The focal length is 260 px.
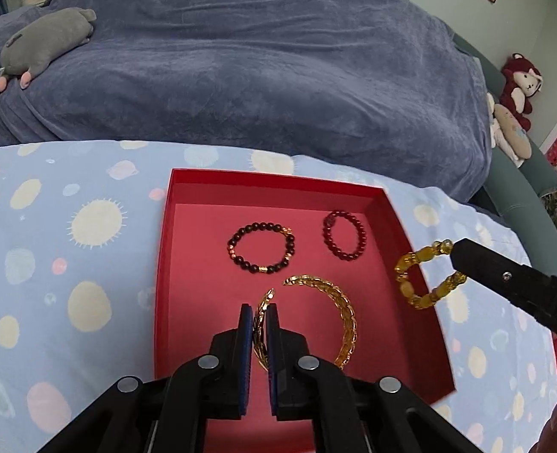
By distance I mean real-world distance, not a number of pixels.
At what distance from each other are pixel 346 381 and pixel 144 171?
0.30 m

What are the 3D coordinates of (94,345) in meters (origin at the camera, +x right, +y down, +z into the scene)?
(-0.148, 0.095, 0.159)

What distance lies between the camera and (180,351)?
0.585 feet

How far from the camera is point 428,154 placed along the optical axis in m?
0.84

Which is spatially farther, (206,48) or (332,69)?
(332,69)

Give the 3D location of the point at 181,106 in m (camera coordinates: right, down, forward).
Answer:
(-0.256, -0.329, 0.626)

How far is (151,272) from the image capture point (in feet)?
0.70

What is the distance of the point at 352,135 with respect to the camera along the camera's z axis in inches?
29.99

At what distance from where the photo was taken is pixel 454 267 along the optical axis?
123mm

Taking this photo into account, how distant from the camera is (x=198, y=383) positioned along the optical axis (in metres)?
0.06

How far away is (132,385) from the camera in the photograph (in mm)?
59

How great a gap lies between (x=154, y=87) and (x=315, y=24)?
2.237ft

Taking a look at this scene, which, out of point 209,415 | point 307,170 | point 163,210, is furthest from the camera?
point 307,170

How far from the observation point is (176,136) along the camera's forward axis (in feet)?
2.27

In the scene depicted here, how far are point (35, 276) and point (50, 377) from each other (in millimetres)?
102

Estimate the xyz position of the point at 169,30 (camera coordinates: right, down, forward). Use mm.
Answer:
(-397, -767, 741)

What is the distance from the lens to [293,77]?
687mm

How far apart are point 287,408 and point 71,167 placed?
0.36 meters

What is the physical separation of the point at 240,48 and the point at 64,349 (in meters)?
0.93

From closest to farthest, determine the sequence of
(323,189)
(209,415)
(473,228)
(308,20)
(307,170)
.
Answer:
(209,415) → (323,189) → (307,170) → (473,228) → (308,20)

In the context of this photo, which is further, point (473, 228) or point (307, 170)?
point (473, 228)

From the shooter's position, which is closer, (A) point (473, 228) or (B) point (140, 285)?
(B) point (140, 285)

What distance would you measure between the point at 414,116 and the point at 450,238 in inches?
25.04
